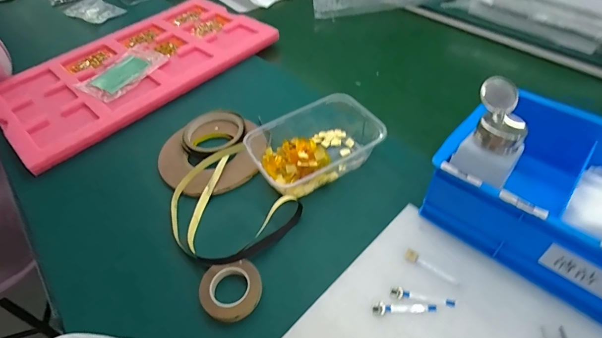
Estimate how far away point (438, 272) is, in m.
0.36
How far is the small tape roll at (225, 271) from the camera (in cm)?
35.9
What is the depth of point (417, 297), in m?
0.34
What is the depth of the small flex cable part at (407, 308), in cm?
33.4
